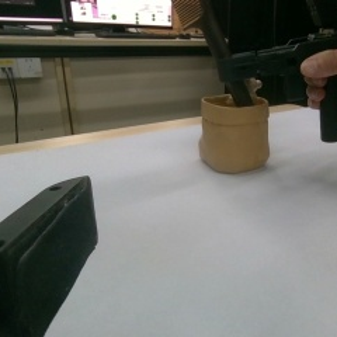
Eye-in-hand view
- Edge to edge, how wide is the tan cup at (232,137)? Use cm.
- The physical width of the tan cup at (232,137) comes out to 7 centimetres.
